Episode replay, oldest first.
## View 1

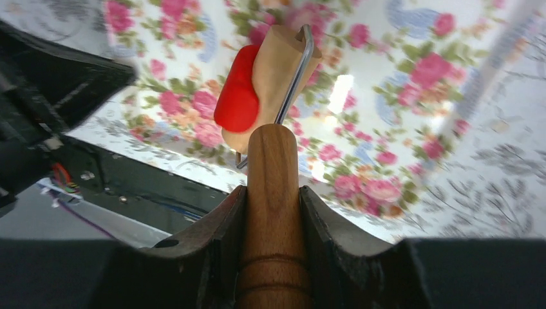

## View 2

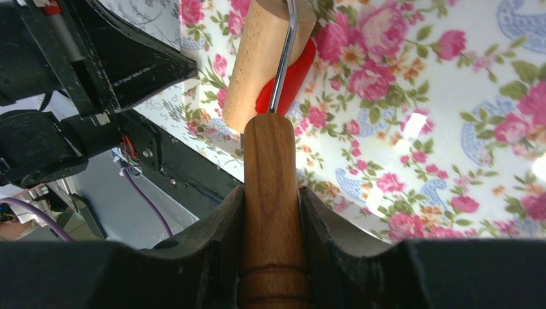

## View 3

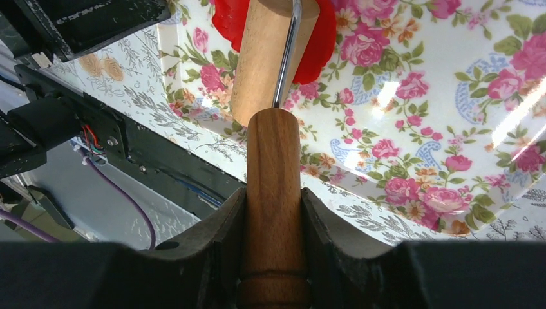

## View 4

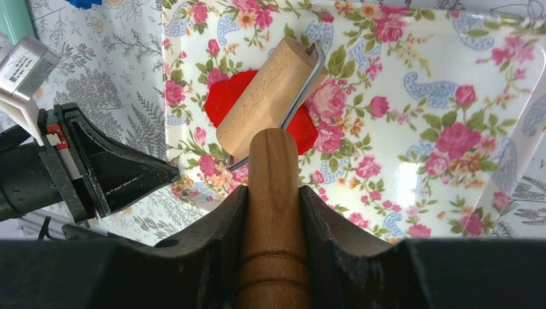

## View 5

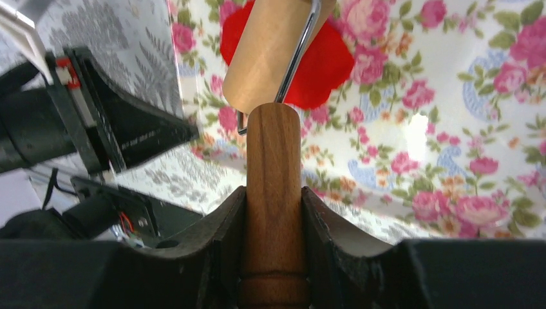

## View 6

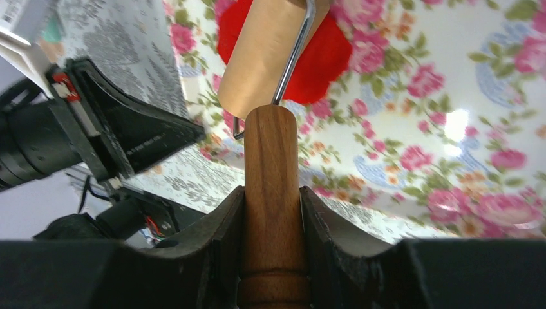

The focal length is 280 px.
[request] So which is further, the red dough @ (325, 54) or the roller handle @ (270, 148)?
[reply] The red dough lies farther out.
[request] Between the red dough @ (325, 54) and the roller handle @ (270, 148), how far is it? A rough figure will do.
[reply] Roughly 10 centimetres in a straight line.
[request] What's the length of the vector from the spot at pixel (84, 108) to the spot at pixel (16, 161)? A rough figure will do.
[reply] Best guess: 6 centimetres.
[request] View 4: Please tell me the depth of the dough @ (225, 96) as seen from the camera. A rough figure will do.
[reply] Estimated at 26 centimetres.
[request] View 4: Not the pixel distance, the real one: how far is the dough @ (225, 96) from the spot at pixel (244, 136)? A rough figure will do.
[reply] Roughly 7 centimetres.
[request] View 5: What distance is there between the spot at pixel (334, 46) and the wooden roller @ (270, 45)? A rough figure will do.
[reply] 6 centimetres or so.
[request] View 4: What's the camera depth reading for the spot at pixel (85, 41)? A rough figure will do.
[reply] It's 33 centimetres away.
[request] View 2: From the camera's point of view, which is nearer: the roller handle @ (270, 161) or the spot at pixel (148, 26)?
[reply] the roller handle @ (270, 161)
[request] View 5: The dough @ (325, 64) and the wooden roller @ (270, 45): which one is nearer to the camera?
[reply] I'd say the wooden roller.
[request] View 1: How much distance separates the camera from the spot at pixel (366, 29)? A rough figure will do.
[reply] Somewhere near 19 centimetres.
